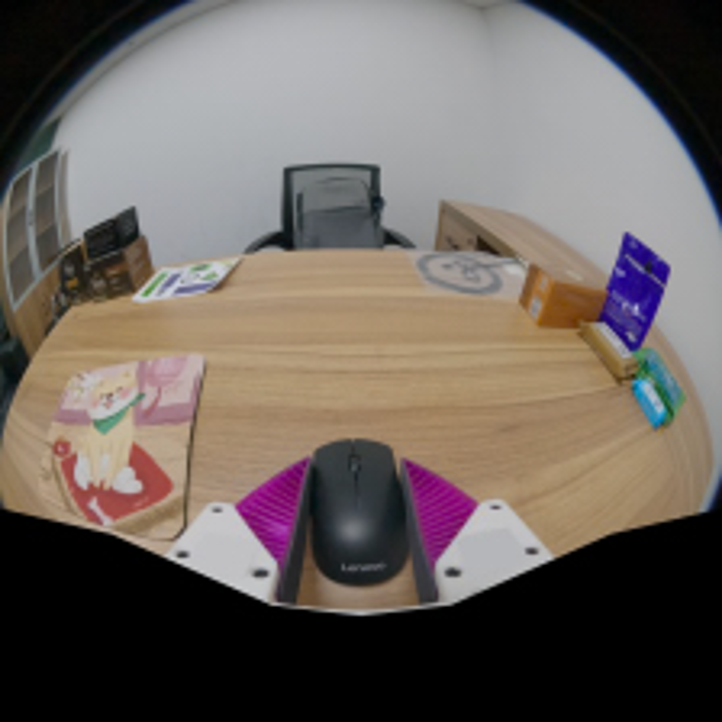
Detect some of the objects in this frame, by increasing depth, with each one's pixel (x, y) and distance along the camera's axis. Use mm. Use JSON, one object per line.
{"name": "small brown box", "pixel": [562, 298], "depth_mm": 327}
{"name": "black office chair", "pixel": [320, 204], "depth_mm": 971}

